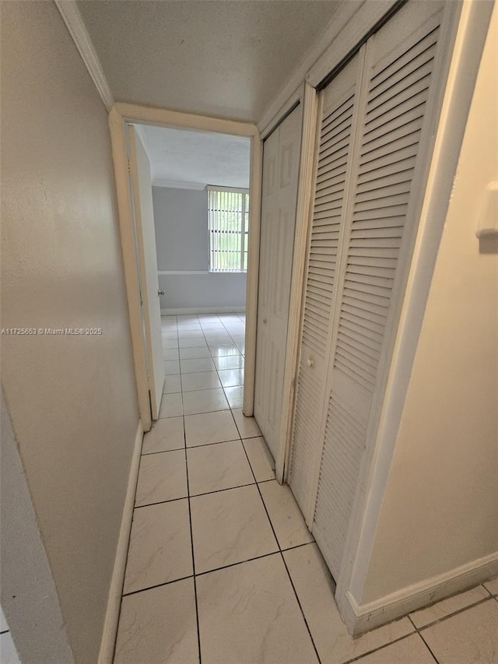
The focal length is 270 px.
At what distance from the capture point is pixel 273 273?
1.65 metres

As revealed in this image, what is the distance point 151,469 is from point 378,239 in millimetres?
1810

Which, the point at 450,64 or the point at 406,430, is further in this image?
the point at 406,430

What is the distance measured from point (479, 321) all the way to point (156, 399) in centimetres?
206

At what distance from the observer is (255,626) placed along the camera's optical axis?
41.1 inches

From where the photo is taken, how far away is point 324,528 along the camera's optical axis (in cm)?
123

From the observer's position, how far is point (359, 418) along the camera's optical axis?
96 centimetres

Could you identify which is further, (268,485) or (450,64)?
(268,485)

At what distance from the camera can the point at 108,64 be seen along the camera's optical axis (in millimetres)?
1147

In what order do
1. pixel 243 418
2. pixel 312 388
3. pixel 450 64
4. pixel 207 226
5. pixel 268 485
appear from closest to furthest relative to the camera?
pixel 450 64, pixel 312 388, pixel 268 485, pixel 243 418, pixel 207 226

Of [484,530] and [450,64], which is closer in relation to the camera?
[450,64]

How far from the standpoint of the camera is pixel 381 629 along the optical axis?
3.43ft

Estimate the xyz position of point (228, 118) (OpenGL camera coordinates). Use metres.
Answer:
(-0.12, 1.29, -1.62)

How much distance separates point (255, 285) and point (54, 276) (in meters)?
1.34

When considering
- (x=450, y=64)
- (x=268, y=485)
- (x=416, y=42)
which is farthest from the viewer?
(x=268, y=485)

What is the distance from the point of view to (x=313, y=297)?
1.25 meters

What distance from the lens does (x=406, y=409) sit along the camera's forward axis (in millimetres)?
747

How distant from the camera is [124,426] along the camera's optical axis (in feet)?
4.98

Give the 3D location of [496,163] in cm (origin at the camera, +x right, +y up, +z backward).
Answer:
(55, 38, -60)

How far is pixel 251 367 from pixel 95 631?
153cm

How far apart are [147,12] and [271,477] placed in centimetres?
219

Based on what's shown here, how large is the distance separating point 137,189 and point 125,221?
0.22 metres

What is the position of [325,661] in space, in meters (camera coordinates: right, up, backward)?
(0.27, -1.18, -0.96)
